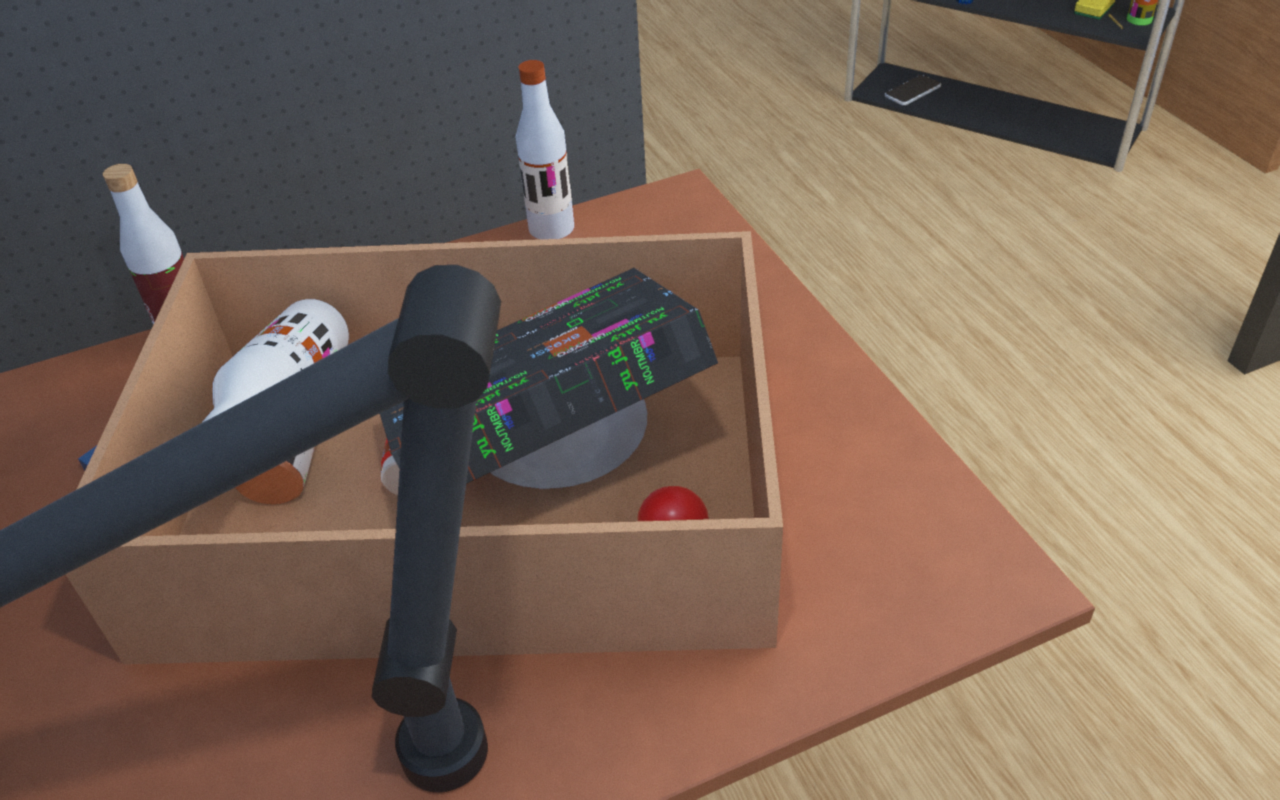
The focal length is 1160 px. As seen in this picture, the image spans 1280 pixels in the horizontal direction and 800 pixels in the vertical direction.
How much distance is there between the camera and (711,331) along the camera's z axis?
4.267ft

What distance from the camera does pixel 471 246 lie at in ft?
4.012

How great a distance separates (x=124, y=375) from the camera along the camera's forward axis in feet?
4.465

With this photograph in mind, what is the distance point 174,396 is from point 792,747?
696 mm

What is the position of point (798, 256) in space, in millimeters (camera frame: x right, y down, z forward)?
(354, -320, 2592)

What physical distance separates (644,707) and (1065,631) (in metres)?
0.396

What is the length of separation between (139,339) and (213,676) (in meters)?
0.526

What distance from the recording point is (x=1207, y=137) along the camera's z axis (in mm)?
2852

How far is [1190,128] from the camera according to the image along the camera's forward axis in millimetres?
2884

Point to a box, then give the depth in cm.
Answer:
(578, 367), 101.1 cm

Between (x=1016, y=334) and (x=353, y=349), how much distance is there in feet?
6.401

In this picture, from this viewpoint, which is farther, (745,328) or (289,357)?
(745,328)

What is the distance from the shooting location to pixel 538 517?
116.9 cm

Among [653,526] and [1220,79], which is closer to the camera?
[653,526]

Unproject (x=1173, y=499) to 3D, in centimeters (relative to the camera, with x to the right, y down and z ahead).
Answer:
(93.6, 17.5, 203.9)

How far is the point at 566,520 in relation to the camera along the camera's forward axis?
1164 mm

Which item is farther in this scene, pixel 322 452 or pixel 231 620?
pixel 322 452

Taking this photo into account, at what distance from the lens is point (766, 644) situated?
1.045 meters
